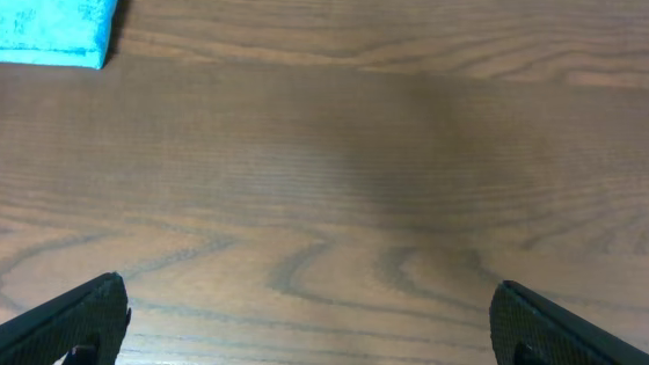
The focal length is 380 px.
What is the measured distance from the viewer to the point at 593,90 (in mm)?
410

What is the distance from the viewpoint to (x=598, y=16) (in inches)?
17.40

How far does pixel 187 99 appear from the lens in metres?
0.358

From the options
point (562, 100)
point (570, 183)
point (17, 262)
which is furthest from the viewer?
point (562, 100)

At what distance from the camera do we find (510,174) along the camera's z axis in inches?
14.60

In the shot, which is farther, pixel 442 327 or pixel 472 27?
pixel 472 27

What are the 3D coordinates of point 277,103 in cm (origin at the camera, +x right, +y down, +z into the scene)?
(-4.7, -7.8, 36.6)

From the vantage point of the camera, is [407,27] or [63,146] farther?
[407,27]

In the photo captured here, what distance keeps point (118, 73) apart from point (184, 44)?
2.80 inches

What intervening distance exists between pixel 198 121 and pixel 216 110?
0.064ft

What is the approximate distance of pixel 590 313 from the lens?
0.340m

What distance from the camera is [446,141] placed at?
1.226ft

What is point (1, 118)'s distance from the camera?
0.333m

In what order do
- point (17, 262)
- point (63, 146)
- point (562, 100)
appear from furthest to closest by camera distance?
point (562, 100) > point (63, 146) > point (17, 262)

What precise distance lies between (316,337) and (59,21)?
1.201 ft

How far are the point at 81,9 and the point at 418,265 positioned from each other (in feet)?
1.284

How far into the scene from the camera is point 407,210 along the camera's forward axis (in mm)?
349

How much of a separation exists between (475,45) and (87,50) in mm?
395

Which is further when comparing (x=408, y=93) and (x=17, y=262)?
(x=408, y=93)

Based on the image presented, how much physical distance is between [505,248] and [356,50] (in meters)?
0.242

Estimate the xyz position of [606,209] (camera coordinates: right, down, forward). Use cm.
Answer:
(26.9, 2.5, 37.1)

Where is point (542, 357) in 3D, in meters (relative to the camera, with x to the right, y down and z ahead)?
(0.045, 0.036, 0.080)

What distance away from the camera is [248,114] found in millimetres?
360
